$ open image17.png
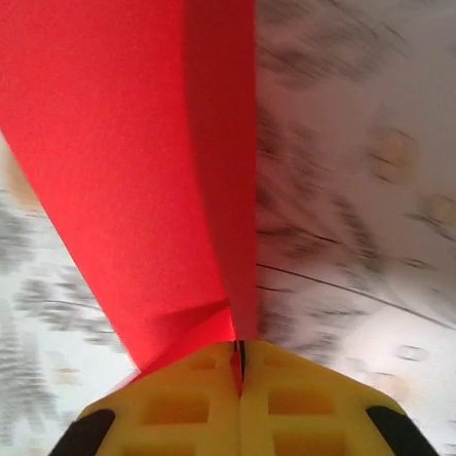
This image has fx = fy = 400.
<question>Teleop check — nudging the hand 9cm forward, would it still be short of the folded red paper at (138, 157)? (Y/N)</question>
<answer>N</answer>
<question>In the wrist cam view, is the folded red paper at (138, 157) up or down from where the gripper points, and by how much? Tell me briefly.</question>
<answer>It's 3.7cm up.</answer>
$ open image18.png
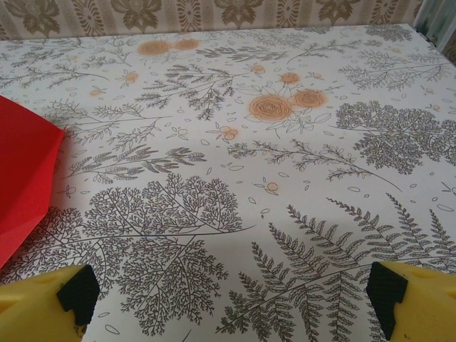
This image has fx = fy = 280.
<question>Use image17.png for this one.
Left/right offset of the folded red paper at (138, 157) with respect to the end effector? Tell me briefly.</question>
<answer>2.8cm left or so.</answer>
